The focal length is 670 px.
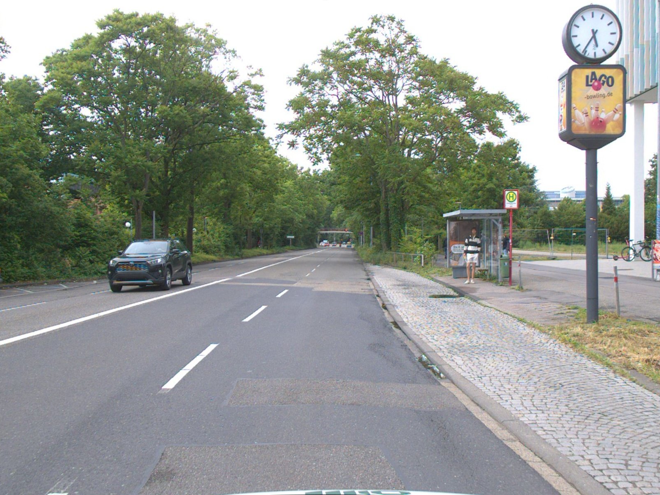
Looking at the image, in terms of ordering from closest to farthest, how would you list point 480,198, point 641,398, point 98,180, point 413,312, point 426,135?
point 641,398 → point 413,312 → point 98,180 → point 426,135 → point 480,198

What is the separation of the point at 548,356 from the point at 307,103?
38622mm

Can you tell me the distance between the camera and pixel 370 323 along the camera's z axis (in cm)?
1328

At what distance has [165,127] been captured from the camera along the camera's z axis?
39.9 metres

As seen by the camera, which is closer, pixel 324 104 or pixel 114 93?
pixel 114 93

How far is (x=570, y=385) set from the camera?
24.1ft

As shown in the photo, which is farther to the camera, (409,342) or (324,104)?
(324,104)

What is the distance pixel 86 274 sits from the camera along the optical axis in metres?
30.7

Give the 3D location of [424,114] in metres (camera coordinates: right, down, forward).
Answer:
(5.93, -7.95, 41.69)

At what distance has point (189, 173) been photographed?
150 feet

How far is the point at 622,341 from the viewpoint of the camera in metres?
9.48

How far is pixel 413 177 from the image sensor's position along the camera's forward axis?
46331 mm

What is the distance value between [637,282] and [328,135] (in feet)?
116

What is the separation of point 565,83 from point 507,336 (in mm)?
4378

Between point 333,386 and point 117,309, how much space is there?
8775 mm

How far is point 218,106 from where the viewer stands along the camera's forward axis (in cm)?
3988

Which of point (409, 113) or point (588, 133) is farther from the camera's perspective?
point (409, 113)

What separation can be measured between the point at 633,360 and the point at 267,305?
31.8 feet

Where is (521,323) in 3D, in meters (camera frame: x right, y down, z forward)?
(3.65, 1.38, 12.74)

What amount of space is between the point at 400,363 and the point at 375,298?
11.0 m

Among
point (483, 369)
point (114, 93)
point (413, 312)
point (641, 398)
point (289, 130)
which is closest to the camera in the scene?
point (641, 398)

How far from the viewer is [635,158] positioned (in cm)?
3514

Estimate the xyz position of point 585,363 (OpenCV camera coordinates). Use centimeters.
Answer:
(321, 139, 842)
